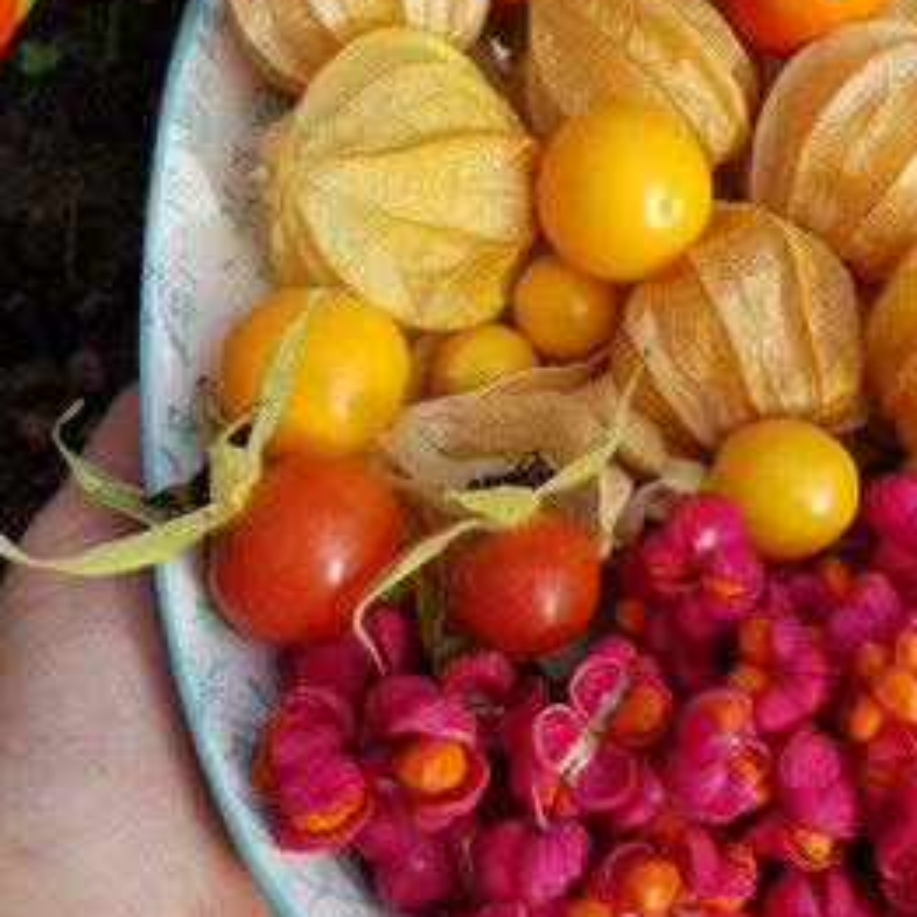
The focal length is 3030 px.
depth of the point at x=61, y=222: 52.8 centimeters
the papery lantern husk at x=404, y=183 depth: 41.2 centimeters
camera-to-point at x=439, y=281 distance: 42.0 centimeters
the red cherry tomato at x=306, y=547 to the orange cherry tomato at x=320, y=376 dist: 2.6 centimeters
the oval ceramic bowl depth estimate: 39.6 centimeters
distance the oval ceramic bowl at x=246, y=673 to the papery lantern husk at x=404, y=183: 6.9 centimeters
